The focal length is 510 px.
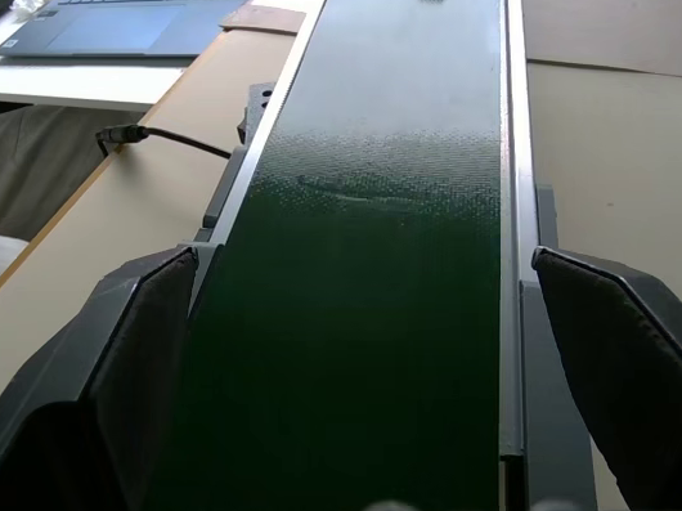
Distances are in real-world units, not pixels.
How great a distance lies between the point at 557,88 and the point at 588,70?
0.027 meters

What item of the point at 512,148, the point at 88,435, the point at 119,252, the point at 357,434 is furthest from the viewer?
the point at 119,252

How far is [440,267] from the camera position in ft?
0.466

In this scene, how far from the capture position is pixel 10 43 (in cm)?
58.9

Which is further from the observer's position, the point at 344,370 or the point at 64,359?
the point at 344,370

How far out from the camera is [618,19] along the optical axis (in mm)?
333

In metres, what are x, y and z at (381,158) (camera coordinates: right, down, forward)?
(0.013, -0.032, 0.167)

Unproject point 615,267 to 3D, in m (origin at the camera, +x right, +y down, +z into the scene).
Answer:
(0.044, 0.002, 0.082)

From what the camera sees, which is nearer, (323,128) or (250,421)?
(250,421)

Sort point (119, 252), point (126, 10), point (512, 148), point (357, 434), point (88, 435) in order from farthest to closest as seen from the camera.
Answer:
point (126, 10)
point (119, 252)
point (512, 148)
point (357, 434)
point (88, 435)

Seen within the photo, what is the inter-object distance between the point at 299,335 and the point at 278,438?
0.088 ft

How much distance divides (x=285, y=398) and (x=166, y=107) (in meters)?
0.282

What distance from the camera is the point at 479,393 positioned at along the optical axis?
0.121 metres

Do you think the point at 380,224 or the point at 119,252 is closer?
the point at 380,224

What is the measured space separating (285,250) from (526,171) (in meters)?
0.079

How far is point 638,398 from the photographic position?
2.85 inches

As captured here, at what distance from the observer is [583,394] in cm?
8.7

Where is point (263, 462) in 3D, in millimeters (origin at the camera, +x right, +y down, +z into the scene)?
(-17, 46, 113)

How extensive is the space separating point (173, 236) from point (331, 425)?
0.174 meters

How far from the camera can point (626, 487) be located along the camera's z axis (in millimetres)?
75

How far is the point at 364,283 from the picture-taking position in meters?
0.141

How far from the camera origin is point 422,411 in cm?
12.0

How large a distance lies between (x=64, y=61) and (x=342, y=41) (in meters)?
0.508
